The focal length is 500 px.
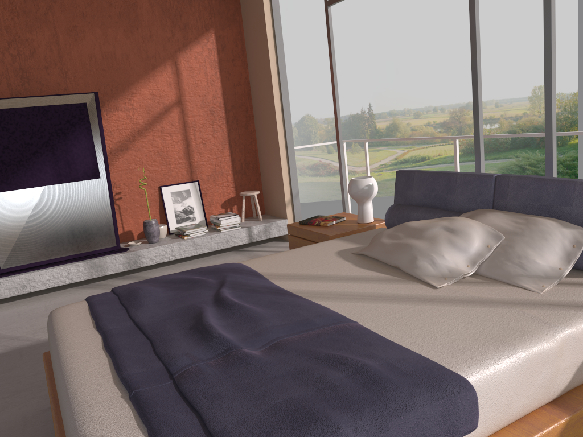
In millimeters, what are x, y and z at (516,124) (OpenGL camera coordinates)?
(9312, 3873, -20880)

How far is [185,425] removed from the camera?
1.39m

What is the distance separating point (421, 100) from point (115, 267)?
1873 centimetres

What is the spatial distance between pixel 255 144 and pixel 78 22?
2292mm

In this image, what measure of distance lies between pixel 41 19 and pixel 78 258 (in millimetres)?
2359

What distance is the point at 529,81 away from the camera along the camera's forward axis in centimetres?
2046

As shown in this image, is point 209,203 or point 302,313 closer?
point 302,313

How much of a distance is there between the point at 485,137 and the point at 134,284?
10.2 feet

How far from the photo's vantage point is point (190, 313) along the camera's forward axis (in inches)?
85.9

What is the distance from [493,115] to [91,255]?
1960 centimetres

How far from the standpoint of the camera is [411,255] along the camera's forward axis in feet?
8.25

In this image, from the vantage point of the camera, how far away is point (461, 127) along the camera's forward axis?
21.3 metres

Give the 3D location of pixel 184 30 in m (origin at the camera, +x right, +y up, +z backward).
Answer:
(-1.19, 2.09, -5.60)

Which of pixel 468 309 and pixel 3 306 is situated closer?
pixel 468 309

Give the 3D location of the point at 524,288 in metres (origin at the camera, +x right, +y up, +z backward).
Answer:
(0.99, -0.30, -2.15)

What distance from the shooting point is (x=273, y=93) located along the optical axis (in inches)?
220

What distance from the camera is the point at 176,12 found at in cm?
554

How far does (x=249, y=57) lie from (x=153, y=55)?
1.11 meters

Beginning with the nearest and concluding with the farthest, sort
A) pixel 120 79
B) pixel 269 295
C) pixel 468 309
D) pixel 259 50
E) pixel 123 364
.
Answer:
pixel 123 364, pixel 468 309, pixel 269 295, pixel 120 79, pixel 259 50

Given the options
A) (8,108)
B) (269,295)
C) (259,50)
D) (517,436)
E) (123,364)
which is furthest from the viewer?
(259,50)

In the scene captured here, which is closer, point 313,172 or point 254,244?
point 254,244

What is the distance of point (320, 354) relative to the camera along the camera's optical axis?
167 centimetres

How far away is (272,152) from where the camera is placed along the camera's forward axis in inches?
231
